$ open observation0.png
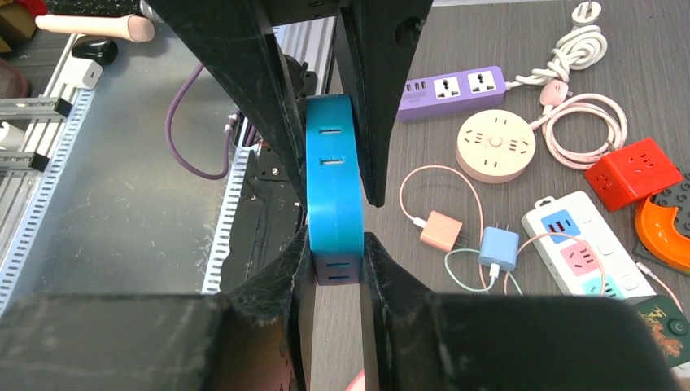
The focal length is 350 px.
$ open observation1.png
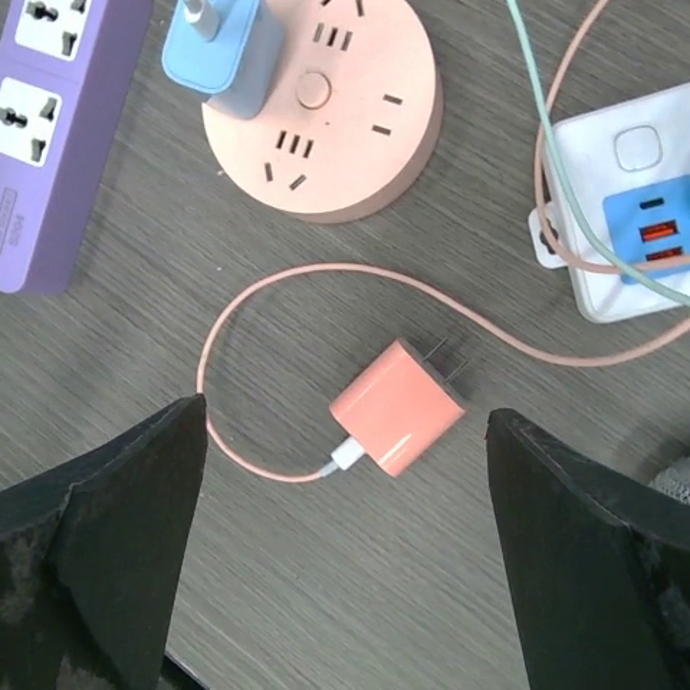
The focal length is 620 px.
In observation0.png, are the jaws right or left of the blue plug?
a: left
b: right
a
